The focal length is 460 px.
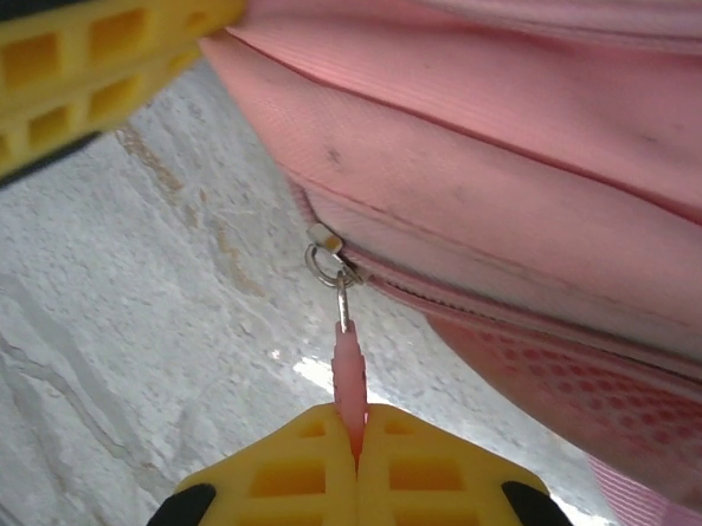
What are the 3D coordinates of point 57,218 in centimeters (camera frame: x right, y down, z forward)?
(-13.3, -2.0, 20.7)

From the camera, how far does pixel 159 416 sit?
0.630ft

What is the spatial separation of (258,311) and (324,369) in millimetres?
33

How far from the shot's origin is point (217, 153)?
0.17 m

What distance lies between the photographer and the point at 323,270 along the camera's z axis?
0.522 feet

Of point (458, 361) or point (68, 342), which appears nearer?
point (458, 361)

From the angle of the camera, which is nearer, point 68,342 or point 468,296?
point 468,296

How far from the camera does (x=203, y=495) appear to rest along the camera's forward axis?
2.42 inches

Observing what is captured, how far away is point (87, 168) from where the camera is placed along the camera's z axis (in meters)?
0.20

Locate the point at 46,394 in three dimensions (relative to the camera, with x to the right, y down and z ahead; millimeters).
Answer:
(-144, 62, 217)

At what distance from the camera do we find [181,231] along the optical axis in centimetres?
18.2

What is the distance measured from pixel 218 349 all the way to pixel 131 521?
0.310 ft

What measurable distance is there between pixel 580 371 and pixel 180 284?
0.473 ft

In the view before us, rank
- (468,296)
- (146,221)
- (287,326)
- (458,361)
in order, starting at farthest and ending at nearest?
(146,221) > (287,326) > (458,361) > (468,296)

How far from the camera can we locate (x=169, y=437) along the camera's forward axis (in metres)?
0.19

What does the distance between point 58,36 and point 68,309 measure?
0.592 feet

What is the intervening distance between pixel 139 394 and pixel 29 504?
3.84 inches

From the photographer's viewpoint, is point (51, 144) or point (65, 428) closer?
point (51, 144)

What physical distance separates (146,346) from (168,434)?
0.04m

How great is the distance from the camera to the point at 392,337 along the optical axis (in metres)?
0.15

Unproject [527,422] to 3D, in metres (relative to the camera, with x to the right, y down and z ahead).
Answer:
(0.053, 0.048, 0.139)

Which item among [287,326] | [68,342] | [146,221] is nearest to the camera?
[287,326]

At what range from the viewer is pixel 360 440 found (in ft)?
0.25
